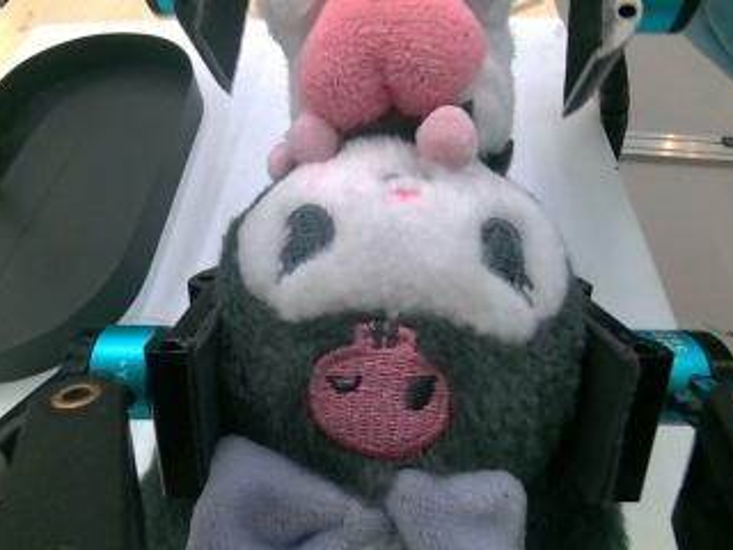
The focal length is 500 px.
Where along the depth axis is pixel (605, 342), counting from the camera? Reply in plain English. It's 0.070 metres away.
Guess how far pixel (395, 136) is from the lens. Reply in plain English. The camera is 0.070 metres from pixel (395, 136).
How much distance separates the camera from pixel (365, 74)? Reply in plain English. Looks like 0.068 metres.
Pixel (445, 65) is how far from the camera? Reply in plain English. Maybe 0.068 metres.
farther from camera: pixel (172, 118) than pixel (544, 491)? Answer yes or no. Yes.
